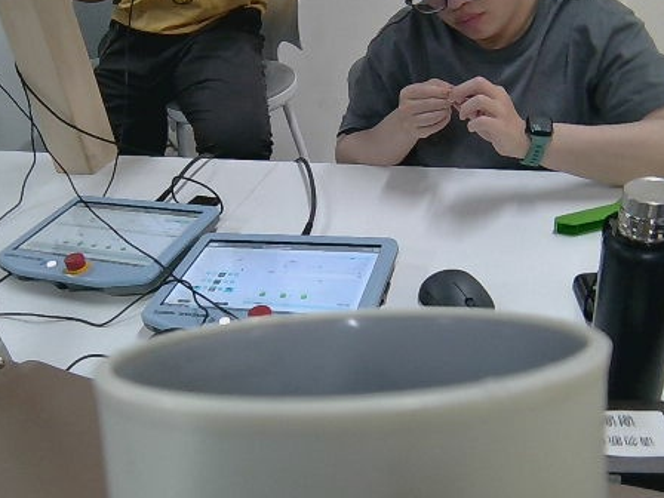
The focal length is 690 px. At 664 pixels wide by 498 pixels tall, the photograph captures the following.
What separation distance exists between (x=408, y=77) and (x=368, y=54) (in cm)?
9.8

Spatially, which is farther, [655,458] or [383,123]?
[383,123]

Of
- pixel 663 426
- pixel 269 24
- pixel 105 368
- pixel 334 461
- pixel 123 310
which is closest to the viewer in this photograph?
pixel 334 461

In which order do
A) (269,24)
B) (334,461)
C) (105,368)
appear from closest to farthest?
(334,461) < (105,368) < (269,24)

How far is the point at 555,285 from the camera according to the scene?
0.867m

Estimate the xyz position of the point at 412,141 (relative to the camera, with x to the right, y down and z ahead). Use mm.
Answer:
(131, -175, 1137)

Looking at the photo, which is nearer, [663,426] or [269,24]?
[663,426]

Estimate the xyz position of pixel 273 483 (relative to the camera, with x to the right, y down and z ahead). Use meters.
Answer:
(-0.008, 0.034, 0.096)

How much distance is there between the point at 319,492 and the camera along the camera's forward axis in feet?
0.315

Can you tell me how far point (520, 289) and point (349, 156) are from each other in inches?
19.19

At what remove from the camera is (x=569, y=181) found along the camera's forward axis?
3.577ft

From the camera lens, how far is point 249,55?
5.372ft

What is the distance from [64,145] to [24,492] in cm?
93.0

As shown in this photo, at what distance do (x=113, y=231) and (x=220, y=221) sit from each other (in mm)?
168

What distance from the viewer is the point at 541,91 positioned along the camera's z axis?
1.131 meters

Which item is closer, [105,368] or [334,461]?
[334,461]

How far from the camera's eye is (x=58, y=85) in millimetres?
1262

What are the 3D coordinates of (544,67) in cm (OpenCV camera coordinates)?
(33.9, -28.9, 112.7)

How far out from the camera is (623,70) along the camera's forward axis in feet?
3.491

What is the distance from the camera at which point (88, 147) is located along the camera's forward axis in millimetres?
1333

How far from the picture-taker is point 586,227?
3.137 ft

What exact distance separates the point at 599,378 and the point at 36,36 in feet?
4.280

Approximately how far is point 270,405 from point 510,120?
0.950 m
